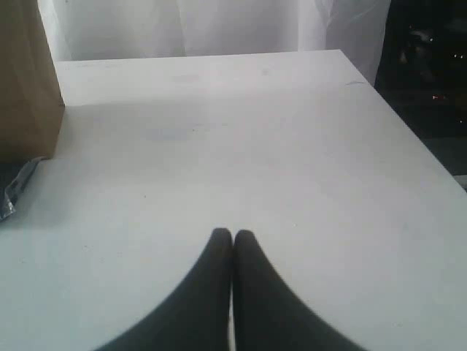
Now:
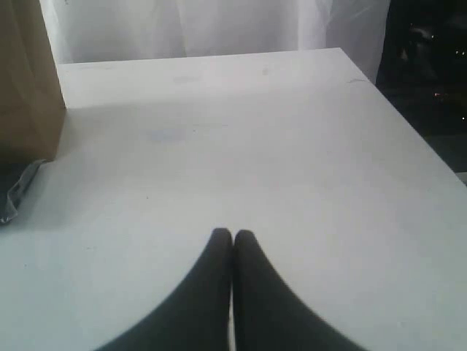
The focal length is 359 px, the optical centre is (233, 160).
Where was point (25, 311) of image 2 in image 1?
[21, 309]
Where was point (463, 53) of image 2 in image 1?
[462, 57]
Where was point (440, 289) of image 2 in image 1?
[437, 290]
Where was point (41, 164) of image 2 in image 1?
[40, 162]
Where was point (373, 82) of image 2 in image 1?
[372, 85]
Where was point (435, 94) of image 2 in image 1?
[434, 97]
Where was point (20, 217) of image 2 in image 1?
[17, 214]
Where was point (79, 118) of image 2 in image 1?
[78, 116]
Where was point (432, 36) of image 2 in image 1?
[431, 39]
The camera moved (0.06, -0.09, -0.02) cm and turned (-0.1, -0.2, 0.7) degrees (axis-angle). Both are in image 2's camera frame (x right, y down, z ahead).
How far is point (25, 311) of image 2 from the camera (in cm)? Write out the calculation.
Same point in image 1: (21, 309)
Lens distortion: small
Corrected for the turn = (21, 309) rotated by (0.1, 0.2, -0.7) degrees = (25, 311)
Parallax in x = 25 − 25 = 0 px, too small to triangulate
Estimated depth ≈ 27.7 cm
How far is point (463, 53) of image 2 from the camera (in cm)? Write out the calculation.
Same point in image 1: (462, 57)
Lens distortion: small
Corrected for the turn = (462, 57) rotated by (0.1, 0.2, -0.7) degrees = (463, 53)
Parallax in x = 463 − 463 = 0 px, too small to triangulate
Estimated depth ≈ 215.0 cm
